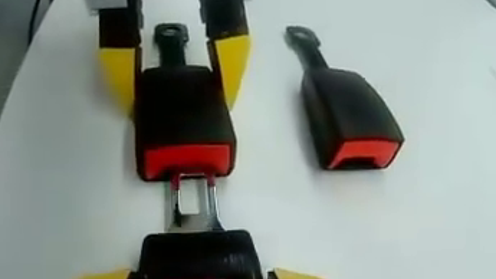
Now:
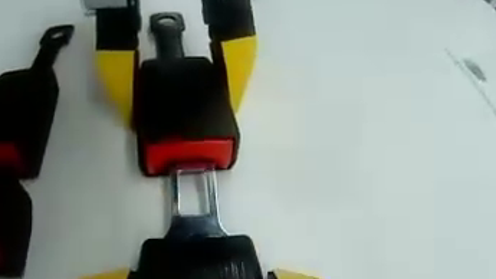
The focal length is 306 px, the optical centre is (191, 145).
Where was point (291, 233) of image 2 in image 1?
[426, 217]
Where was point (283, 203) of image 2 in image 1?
[417, 194]
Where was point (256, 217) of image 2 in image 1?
[404, 205]
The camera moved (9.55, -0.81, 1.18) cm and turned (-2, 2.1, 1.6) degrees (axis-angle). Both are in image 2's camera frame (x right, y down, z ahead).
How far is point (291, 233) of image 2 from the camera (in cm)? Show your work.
Match in image 1: (426, 217)
Lens distortion: too large to triangulate
Depth ≈ 14.5 cm
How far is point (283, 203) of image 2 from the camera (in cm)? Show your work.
Match in image 1: (417, 194)
Lens distortion: too large to triangulate
Depth ≈ 15.5 cm
